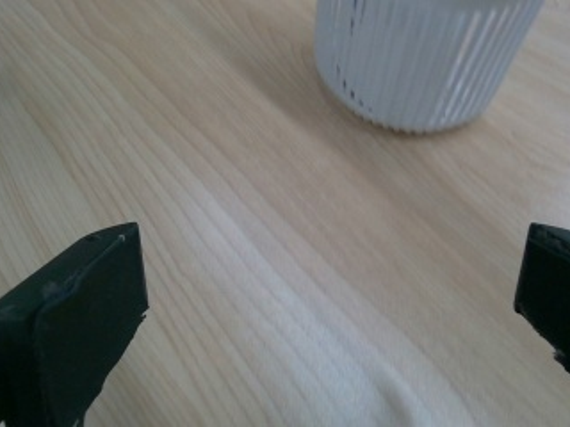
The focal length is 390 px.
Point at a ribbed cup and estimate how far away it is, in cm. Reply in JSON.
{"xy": [421, 61], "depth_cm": 19.2}
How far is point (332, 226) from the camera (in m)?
0.195
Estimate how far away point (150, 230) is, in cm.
19.3
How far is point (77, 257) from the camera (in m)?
0.072
